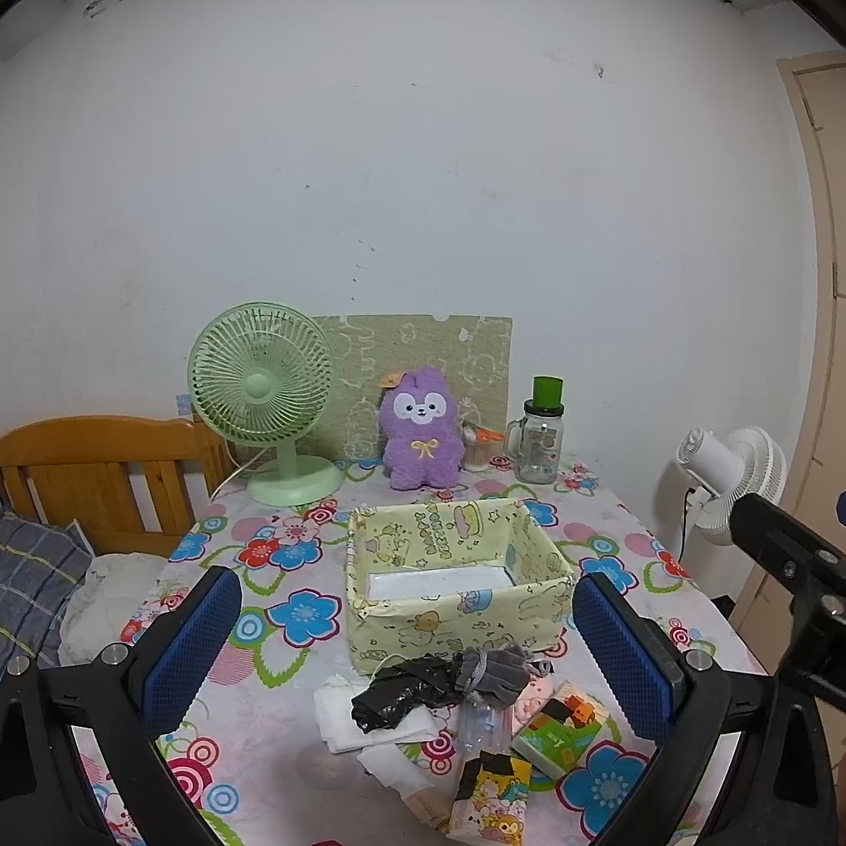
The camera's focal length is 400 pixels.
To tow the green desk fan further from the centre of the photo, which side of it should the rope be tied to, right or left?
Left.
If the green desk fan were nudged slightly to the right in the image, would the gap between it and the purple plush toy in the photo shrink?
Yes.
